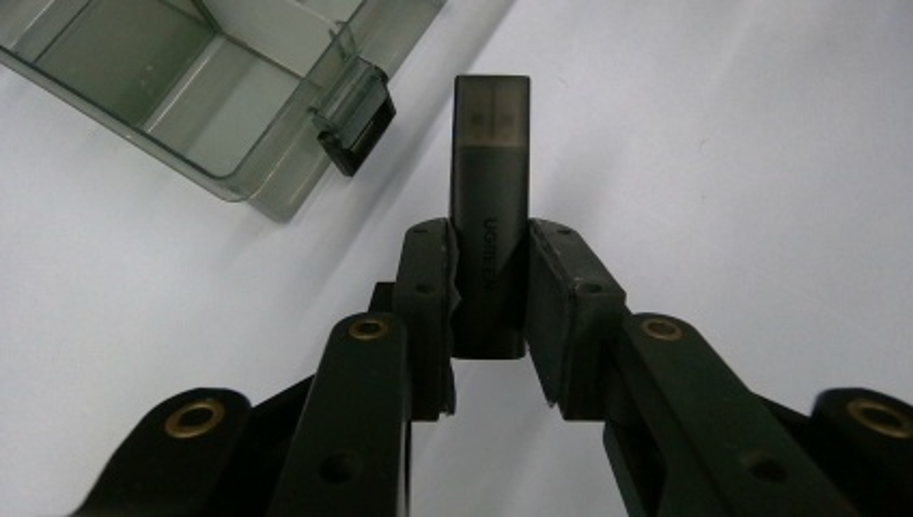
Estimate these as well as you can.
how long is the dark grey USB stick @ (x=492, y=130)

Around 5.5 cm long.

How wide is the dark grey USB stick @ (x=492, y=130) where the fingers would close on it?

Around 1.5 cm, I'd say.

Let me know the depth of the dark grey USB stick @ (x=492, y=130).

Somewhere near 8.9 cm.

